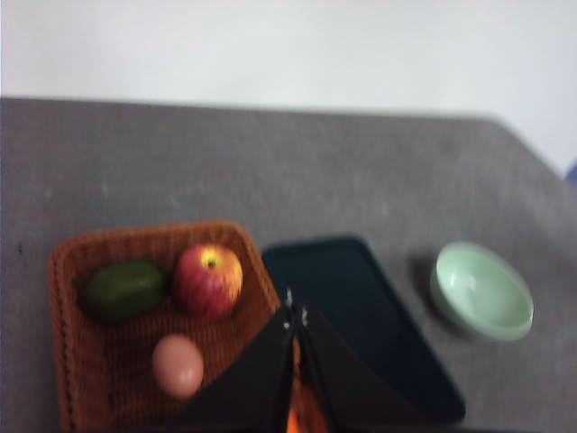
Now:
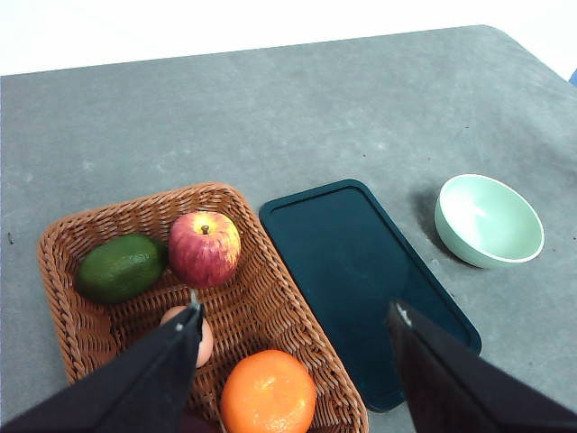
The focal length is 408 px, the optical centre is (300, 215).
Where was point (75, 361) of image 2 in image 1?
[69, 374]
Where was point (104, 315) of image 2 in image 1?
[99, 334]
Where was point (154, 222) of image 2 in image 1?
[163, 251]
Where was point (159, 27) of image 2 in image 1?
[193, 76]
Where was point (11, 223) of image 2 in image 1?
[23, 232]
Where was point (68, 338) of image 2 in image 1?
[65, 351]
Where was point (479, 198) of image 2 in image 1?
[473, 271]
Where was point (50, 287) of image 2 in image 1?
[55, 299]
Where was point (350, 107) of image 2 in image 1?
[358, 171]
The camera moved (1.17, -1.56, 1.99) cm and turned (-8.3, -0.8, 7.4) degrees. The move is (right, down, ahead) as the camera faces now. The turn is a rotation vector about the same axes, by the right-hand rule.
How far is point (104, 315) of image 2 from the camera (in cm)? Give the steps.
Same point in image 1: (99, 334)
Lens distortion: small
Without the rotation = (99, 334) rotated by (8.3, 0.8, -7.4) degrees = (125, 295)
Parallax in x = 125 - 104 = 21 px
Pixels from centre = 125 - 300 = -175 px
Depth = (focal length * move right - pixels from centre * move ahead) / parallax = (408 * 1.17 - (-175) * 1.99) / 21 = (477.36 - (-348.25)) / 21 = 825.61 / 21 = 39.3 cm
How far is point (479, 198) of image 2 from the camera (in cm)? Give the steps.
Same point in image 1: (473, 271)
Lens distortion: small
Without the rotation = (473, 271) rotated by (8.3, 0.8, -7.4) degrees = (481, 189)
Parallax in y = 189 - 198 = -9 px, too small to triangulate
Depth by eye ~ 59.0 cm
